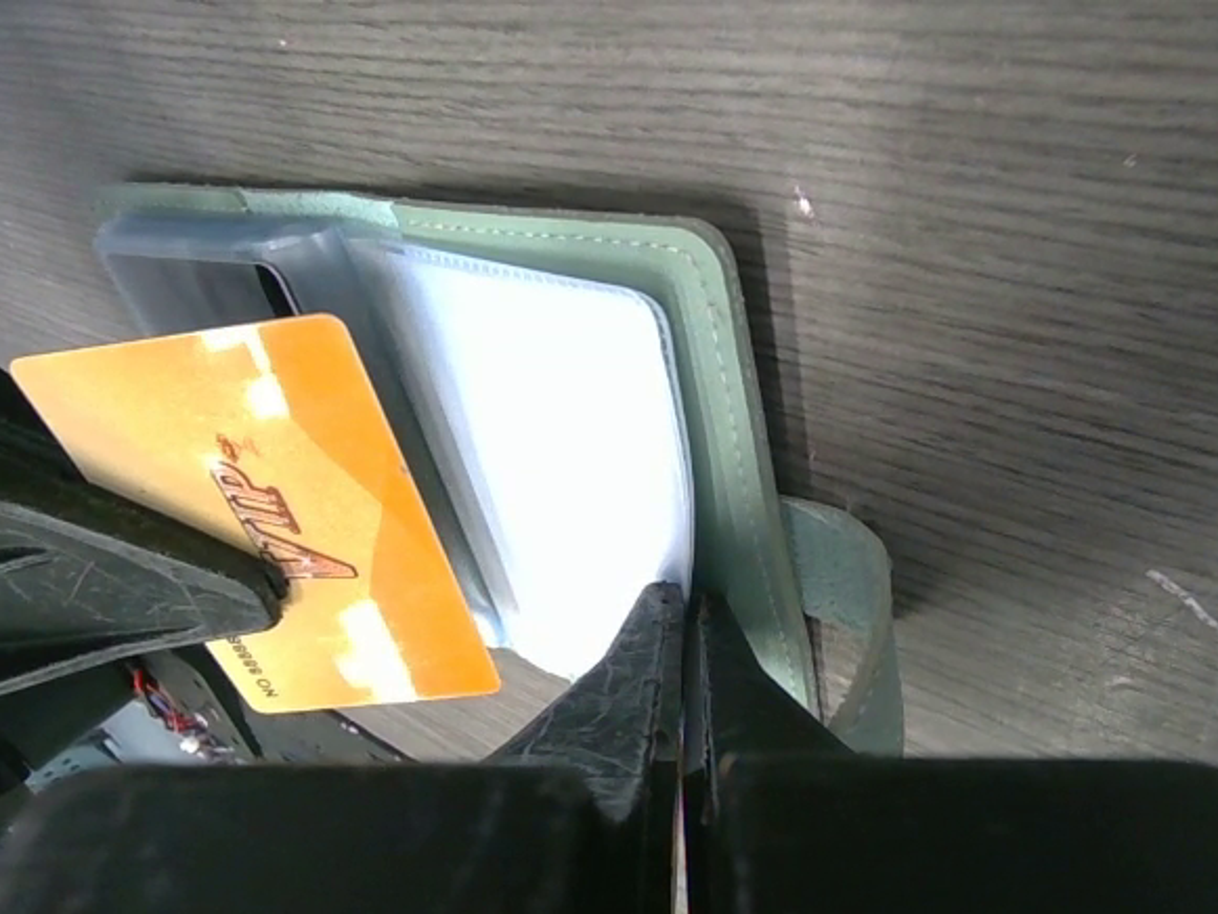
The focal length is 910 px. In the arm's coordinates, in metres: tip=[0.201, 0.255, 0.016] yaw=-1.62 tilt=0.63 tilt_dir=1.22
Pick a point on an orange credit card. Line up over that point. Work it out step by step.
Orange credit card: at (221, 420)
Spot straight below the gripper: (708, 586)
Gap right in the picture ≈ -0.073 m
Gap up in the picture ≈ 0.024 m
Picture right, in the arm's axes = (cos(yaw), sin(yaw)) = (cos(-1.62), sin(-1.62)) = (-0.049, -0.999)
Picture up, in the arm's axes = (-sin(yaw), cos(yaw)) = (0.999, -0.049)
Move = gap right * picture right + gap up * picture up = -0.073 * (-0.049, -0.999) + 0.024 * (0.999, -0.049) = (0.028, 0.072) m
New position = tip + move = (0.201, 0.255) + (0.028, 0.072) = (0.229, 0.327) m
Distance to move = sqrt(0.028^2 + 0.072^2) = 0.077 m
Lined up to begin with (within 0.02 m)? 0.077 >= 0.02, so no
